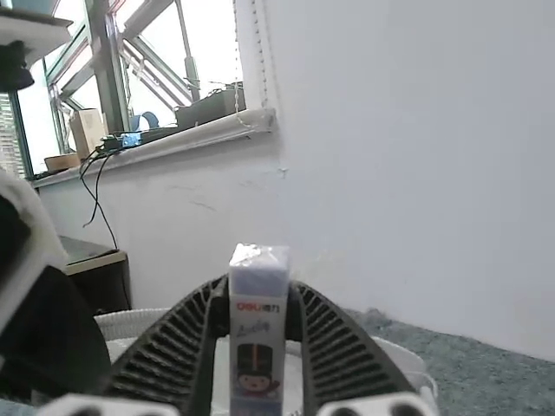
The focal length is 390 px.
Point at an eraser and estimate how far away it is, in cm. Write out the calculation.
Position in the image: (257, 347)
Endpoints: (230, 330), (284, 330)
Span in the image = 284 − 230 = 54 px
Real span ≈ 1.6 cm
Distance from the camera = focal length × real span ÷ span in the image = 390 × 1.6 ÷ 54 = 11.6 cm
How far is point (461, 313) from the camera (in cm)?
37.6
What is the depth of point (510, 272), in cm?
33.9
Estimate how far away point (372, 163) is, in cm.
42.0
